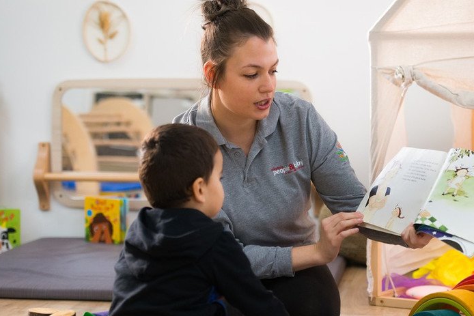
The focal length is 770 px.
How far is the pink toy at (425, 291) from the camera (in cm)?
278.3
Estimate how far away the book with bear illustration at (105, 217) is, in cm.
356.1
